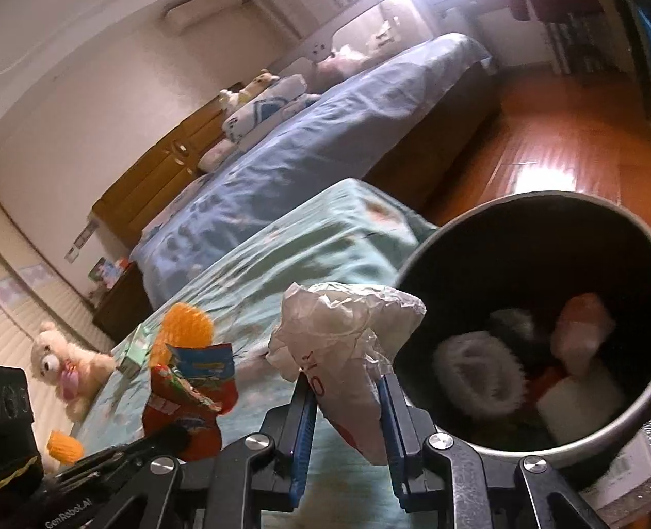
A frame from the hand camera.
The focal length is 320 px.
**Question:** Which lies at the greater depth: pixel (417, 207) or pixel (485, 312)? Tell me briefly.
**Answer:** Comparing pixel (417, 207) with pixel (485, 312), the object at greater depth is pixel (417, 207).

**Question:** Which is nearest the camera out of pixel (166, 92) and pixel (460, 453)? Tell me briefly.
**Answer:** Pixel (166, 92) and pixel (460, 453) differ in depth, and the closer of them is pixel (460, 453).

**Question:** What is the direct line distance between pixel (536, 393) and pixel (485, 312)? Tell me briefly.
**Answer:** Straight-line distance, pixel (536, 393) to pixel (485, 312): 86 mm.

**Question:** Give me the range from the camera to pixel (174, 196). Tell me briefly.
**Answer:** Looking through the camera, pixel (174, 196) is about 2357 mm away.

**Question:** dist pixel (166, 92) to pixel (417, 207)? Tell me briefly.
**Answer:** Measured point to point, pixel (166, 92) and pixel (417, 207) are 2557 mm apart.

